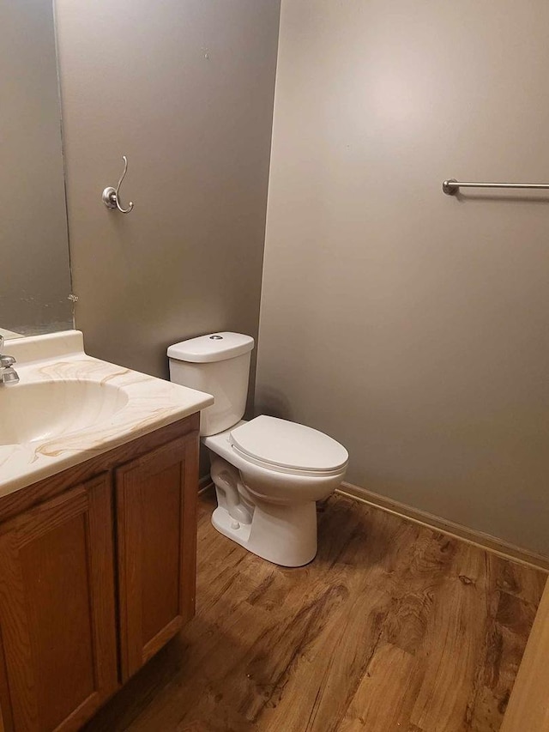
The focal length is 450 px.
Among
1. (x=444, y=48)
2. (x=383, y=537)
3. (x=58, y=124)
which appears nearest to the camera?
(x=58, y=124)

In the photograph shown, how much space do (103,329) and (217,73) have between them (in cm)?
103

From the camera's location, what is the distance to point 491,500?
185cm

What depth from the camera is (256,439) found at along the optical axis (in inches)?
67.1

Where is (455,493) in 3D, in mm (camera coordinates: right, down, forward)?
(769, 540, 1928)

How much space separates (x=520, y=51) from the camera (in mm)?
1504

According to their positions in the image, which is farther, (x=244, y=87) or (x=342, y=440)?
(x=342, y=440)

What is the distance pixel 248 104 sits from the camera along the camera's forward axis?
6.06 feet

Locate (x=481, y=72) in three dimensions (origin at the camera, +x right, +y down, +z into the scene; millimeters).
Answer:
(718, -1017, 1570)

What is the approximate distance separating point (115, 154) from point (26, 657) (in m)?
1.30

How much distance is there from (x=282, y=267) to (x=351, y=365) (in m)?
0.56

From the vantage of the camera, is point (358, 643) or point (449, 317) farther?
point (449, 317)

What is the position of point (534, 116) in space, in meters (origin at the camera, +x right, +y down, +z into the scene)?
(0.88, -0.84, 1.52)

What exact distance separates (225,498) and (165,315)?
819 mm

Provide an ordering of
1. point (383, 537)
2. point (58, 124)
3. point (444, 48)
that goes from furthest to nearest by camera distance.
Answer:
1. point (383, 537)
2. point (444, 48)
3. point (58, 124)

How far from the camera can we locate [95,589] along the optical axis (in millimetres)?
949

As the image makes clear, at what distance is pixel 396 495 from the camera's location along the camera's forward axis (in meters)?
2.08

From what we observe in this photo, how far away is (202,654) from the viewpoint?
135cm

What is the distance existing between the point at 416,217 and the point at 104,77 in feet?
3.87

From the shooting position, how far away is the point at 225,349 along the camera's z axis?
5.67ft

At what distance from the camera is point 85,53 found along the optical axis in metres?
1.23

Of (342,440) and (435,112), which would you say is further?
(342,440)

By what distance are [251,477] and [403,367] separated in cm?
81
